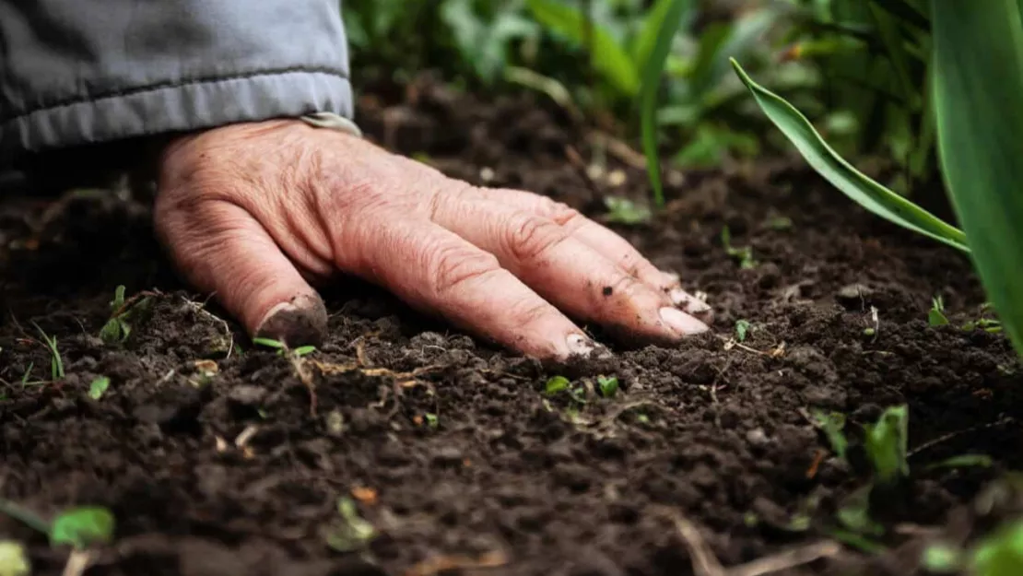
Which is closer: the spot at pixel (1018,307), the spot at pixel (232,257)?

The spot at pixel (1018,307).

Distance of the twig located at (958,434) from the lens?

0.41 m.

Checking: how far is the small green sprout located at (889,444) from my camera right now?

0.39 m.

